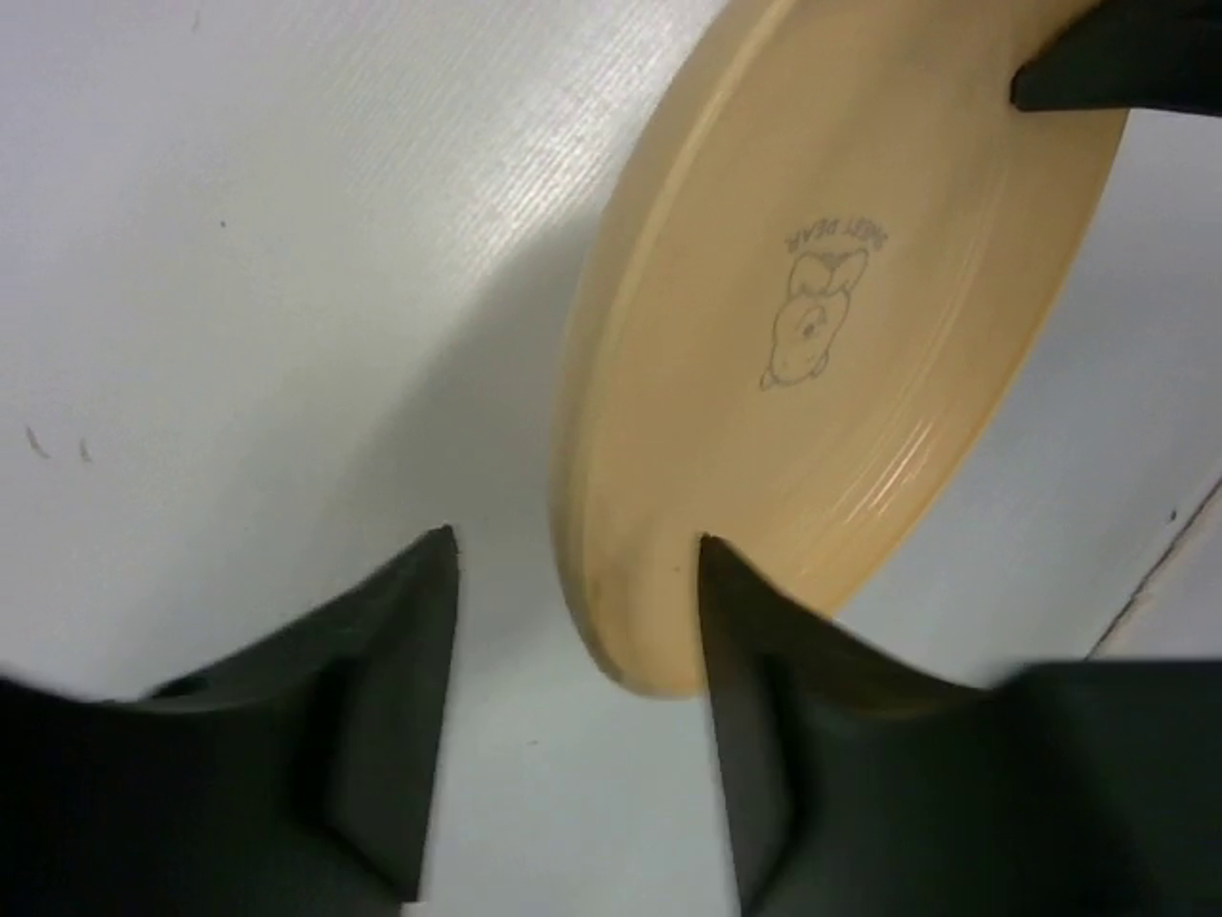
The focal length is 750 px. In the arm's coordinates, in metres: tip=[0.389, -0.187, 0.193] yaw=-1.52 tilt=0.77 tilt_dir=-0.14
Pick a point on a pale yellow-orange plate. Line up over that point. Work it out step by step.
Pale yellow-orange plate: pixel (842, 234)
Where the gripper would land: (584, 552)
Error right in the image: about 0.068 m
Error up in the image: about 0.069 m
Image right, in the arm's axes = (cos(yaw), sin(yaw)) = (cos(-1.52), sin(-1.52)) = (0.051, -0.999)
Image up, in the arm's axes = (-sin(yaw), cos(yaw)) = (0.999, 0.051)
Move = error right * image right + error up * image up = 0.068 * (0.051, -0.999) + 0.069 * (0.999, 0.051) = (0.072, -0.064) m
Goal = tip + move = (0.389, -0.187) + (0.072, -0.064) = (0.461, -0.251) m
Distance to move = sqrt(0.072^2 + (-0.064)^2) = 0.096 m
Lined up already (within 0.02 m)? 0.096 >= 0.02, so no
